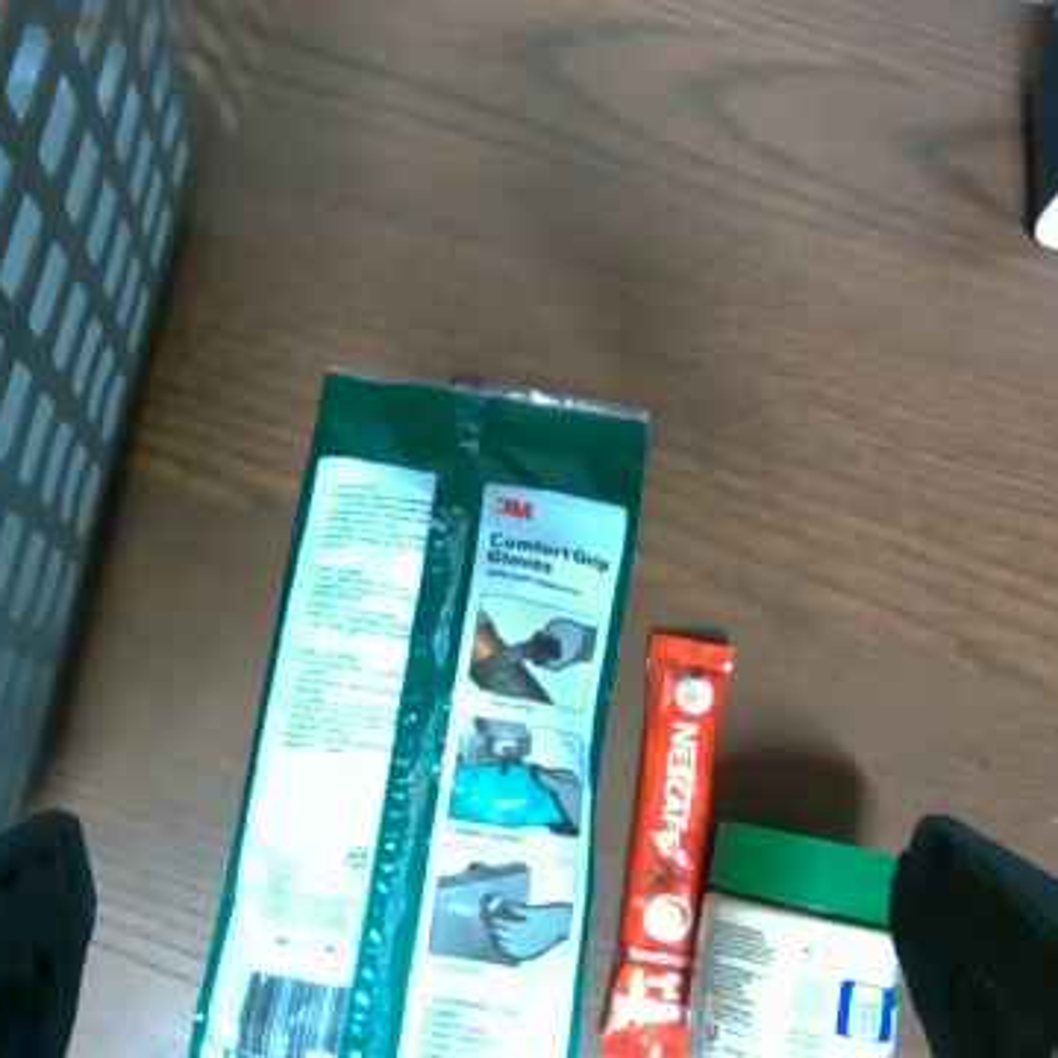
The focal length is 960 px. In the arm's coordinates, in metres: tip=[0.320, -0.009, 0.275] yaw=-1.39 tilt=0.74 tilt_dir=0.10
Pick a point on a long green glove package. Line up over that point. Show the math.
Long green glove package: at (398, 944)
Going straight down, the gripper lands at: (423, 821)
Error right in the picture ≈ -0.008 m
Error up in the picture ≈ -0.043 m
Picture right, in the arm's axes = (cos(yaw), sin(yaw)) = (cos(-1.39), sin(-1.39)) = (0.180, -0.984)
Picture up, in the arm's axes = (-sin(yaw), cos(yaw)) = (0.984, 0.180)
Move = error right × picture right + error up × picture up = -0.008 × (0.180, -0.984) + (-0.043) × (0.984, 0.180) = (-0.044, 0.000) m
Target = tip + move = (0.320, -0.009) + (-0.044, 0.000) = (0.276, -0.009) m
Length of the move = √((-0.044)² + 0.000²) = 0.044 m
Already lined up (within 0.02 m)? 0.044 ≥ 0.02, so no
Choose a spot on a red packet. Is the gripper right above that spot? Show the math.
Red packet: at (692, 662)
Going straight down, the gripper lands at: (423, 821)
Error right in the picture ≈ 0.105 m
Error up in the picture ≈ 0.061 m
Picture right, in the arm's axes = (cos(yaw), sin(yaw)) = (cos(-1.39), sin(-1.39)) = (0.180, -0.984)
Picture up, in the arm's axes = (-sin(yaw), cos(yaw)) = (0.984, 0.180)
Move = error right × picture right + error up × picture up = 0.105 × (0.180, -0.984) + 0.061 × (0.984, 0.180) = (0.079, -0.092) m
Target = tip + move = (0.320, -0.009) + (0.079, -0.092) = (0.399, -0.101) m
Length of the move = √(0.079² + (-0.092)²) = 0.121 m
Lined up (within 0.02 m)? 0.121 ≥ 0.02, so no
